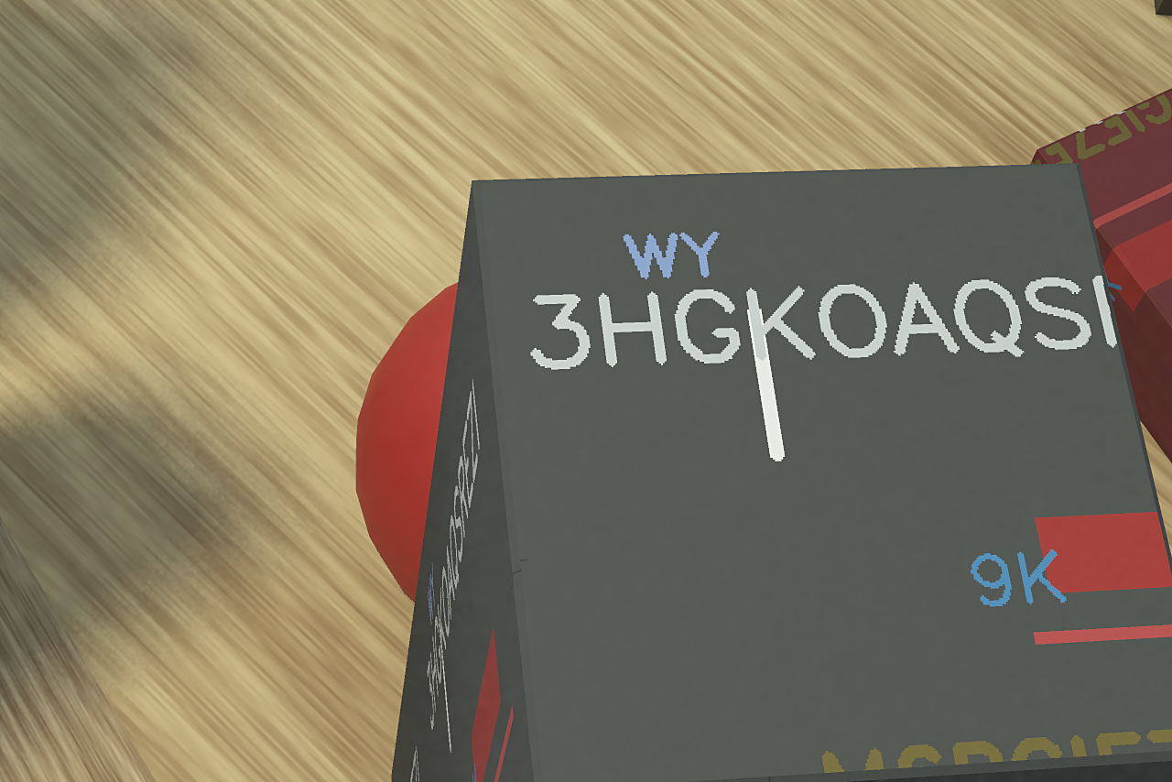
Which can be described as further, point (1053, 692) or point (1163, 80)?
point (1163, 80)

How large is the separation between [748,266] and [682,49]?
25.9 centimetres

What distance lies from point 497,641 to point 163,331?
0.226 metres

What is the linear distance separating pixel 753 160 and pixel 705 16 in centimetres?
3.7

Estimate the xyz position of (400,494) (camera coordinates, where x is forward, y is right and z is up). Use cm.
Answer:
(43.3, -3.1, -1.7)

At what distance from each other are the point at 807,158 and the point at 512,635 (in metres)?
0.276

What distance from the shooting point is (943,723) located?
26.6 cm

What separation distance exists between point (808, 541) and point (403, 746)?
0.168 metres

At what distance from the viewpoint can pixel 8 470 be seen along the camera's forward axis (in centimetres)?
48.0

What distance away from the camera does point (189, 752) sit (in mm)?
457

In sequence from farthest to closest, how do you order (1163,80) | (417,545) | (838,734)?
(1163,80), (417,545), (838,734)

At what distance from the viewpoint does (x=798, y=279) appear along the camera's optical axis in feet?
0.953

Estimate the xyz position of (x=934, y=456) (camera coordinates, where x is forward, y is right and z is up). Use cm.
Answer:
(28.1, 3.8, -0.7)

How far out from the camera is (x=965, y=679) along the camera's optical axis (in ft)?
0.883

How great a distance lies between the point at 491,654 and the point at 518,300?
1.59 inches

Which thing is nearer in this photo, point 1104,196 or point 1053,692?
point 1053,692

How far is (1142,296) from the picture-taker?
1.615 ft

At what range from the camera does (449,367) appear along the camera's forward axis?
0.327 meters

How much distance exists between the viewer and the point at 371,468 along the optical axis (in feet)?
1.446

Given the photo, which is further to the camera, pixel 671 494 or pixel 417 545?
pixel 417 545

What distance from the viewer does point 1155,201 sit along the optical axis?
500 millimetres

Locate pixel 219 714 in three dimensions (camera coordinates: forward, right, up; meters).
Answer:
(0.461, -0.065, -0.057)

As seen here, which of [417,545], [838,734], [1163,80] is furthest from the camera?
[1163,80]
